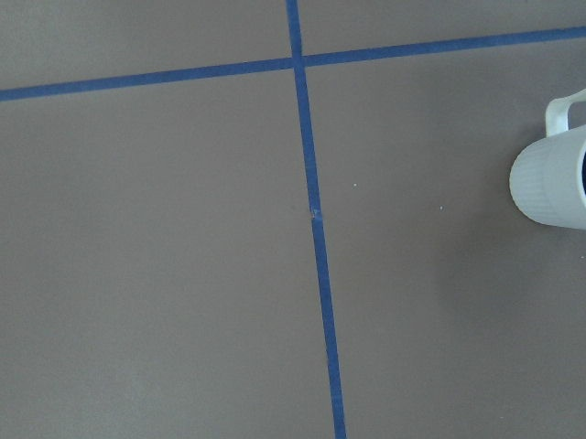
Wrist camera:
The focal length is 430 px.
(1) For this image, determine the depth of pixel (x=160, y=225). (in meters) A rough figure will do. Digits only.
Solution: 0.38
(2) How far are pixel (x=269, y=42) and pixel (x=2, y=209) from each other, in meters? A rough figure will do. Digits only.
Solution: 0.28
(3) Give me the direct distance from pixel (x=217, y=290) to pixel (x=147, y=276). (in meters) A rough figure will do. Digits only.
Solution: 0.06
